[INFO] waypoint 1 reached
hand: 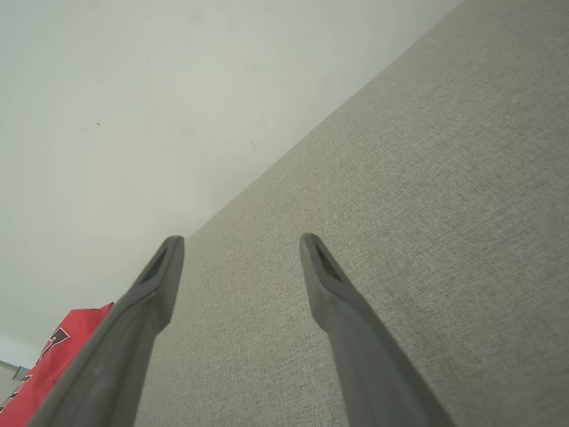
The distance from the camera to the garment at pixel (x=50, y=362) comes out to 0.429 m.
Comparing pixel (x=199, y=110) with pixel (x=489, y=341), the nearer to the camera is pixel (x=489, y=341).
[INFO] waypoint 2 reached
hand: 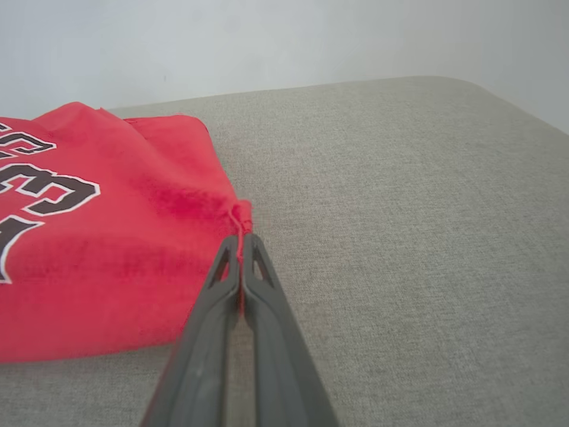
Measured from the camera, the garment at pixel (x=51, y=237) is 0.136 m away.
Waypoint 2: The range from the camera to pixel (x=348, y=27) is 0.533 m.
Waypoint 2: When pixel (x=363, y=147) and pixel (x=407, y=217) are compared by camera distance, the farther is pixel (x=363, y=147).
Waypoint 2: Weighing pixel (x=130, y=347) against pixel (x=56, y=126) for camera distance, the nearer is pixel (x=130, y=347).
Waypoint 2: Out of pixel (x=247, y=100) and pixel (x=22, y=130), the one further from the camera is pixel (x=247, y=100).
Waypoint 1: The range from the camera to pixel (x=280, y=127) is 0.581 m.
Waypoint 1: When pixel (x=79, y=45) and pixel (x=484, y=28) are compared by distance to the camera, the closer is pixel (x=484, y=28).
